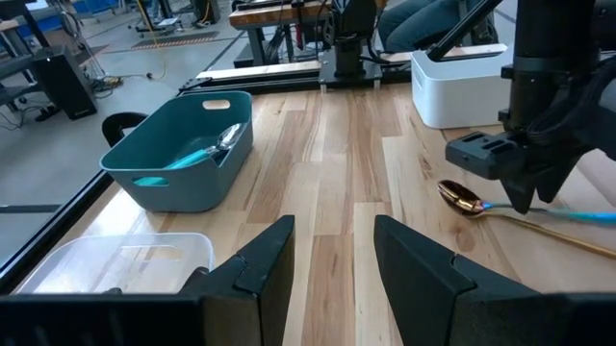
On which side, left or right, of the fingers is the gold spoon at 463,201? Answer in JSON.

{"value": "right"}

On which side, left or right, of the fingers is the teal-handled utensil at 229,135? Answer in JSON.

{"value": "left"}

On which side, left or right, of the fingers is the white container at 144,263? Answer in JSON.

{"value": "left"}

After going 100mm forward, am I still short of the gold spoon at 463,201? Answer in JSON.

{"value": true}

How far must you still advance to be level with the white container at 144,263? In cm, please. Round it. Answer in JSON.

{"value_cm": 19}

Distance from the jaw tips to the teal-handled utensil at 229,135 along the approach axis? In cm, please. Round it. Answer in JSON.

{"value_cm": 37}

